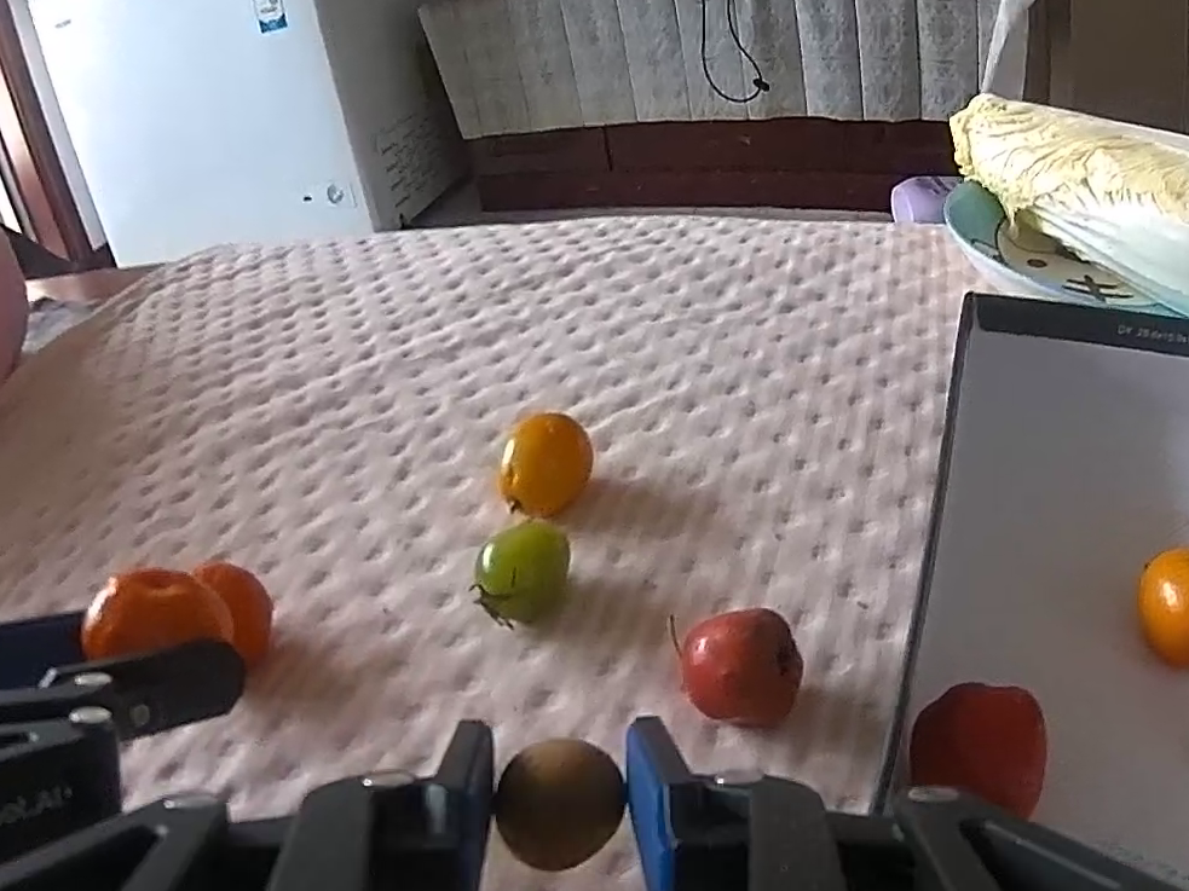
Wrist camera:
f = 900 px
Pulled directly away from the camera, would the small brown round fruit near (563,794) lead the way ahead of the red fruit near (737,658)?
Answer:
No
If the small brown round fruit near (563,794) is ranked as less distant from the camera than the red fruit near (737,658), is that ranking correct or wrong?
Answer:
Correct
